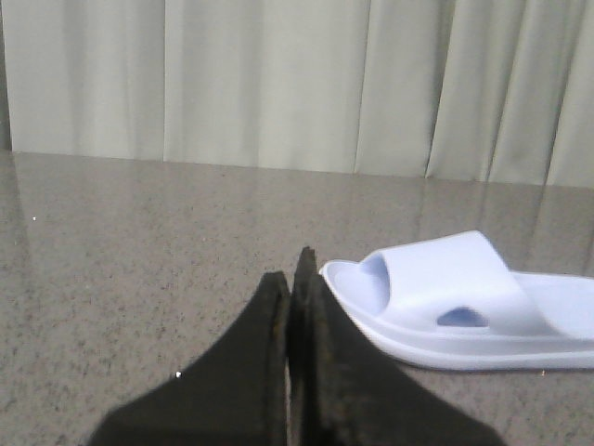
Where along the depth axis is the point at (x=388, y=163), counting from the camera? Somewhere near 29.6 in.
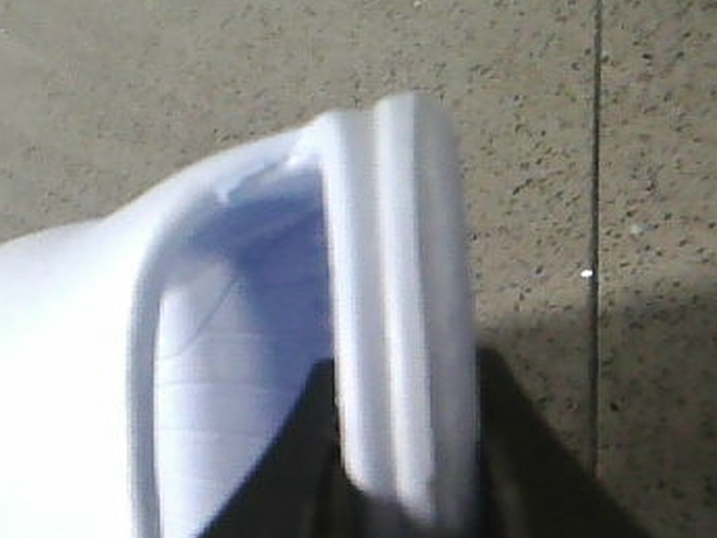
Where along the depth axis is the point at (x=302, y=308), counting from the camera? Somewhere near 7.4 in.
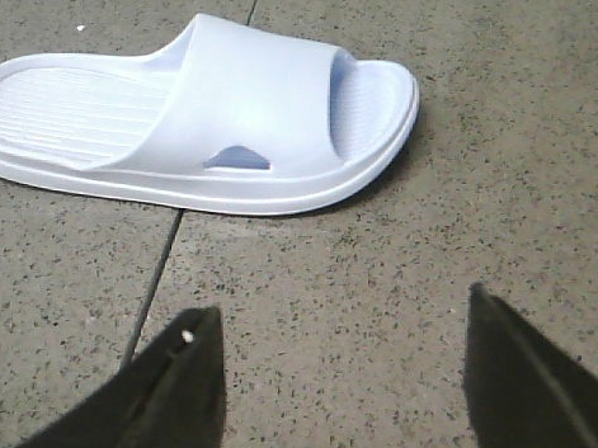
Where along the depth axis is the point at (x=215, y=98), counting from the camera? Somewhere near 11.7 in.
